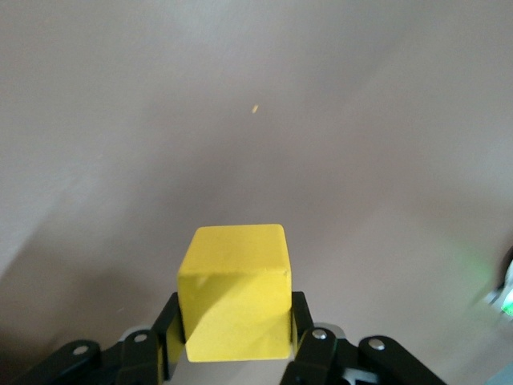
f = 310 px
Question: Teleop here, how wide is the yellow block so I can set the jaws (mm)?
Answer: 47 millimeters

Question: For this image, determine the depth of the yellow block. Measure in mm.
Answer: 127 millimeters

